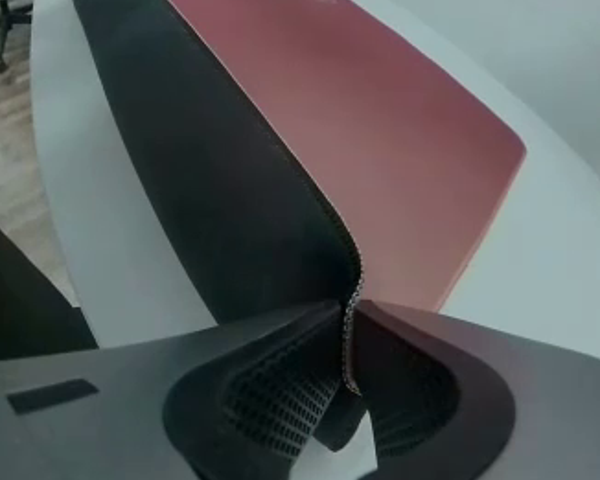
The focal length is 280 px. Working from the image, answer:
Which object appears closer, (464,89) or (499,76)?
(464,89)

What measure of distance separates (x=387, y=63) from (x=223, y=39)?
6.83 inches

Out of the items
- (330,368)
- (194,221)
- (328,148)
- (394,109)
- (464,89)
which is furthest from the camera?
(464,89)

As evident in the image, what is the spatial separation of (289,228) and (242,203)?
0.088 ft

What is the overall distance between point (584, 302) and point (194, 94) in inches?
13.30

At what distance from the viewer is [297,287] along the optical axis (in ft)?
0.436

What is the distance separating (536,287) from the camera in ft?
0.548

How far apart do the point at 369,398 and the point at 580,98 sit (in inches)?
26.67

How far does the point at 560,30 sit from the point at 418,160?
546 mm

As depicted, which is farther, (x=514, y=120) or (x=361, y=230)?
(x=514, y=120)

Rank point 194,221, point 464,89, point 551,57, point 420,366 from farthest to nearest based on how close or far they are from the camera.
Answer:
point 551,57 → point 464,89 → point 194,221 → point 420,366

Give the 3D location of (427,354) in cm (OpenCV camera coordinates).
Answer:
(3.3, 3.3, 7.1)

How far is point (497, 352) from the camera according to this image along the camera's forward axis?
0.066 m

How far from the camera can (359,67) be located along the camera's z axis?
227mm

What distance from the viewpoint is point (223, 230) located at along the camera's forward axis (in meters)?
0.139

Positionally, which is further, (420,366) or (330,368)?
(330,368)

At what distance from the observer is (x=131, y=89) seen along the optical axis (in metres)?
0.152

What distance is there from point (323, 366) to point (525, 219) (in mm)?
217

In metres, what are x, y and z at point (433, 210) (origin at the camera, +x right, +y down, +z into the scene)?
(0.089, -0.017, 0.172)

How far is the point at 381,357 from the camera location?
0.307 feet

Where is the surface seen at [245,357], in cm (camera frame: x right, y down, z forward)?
(-1.5, 3.1, 7.5)

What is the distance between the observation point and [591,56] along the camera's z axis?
0.899ft

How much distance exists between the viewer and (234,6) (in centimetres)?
22.3
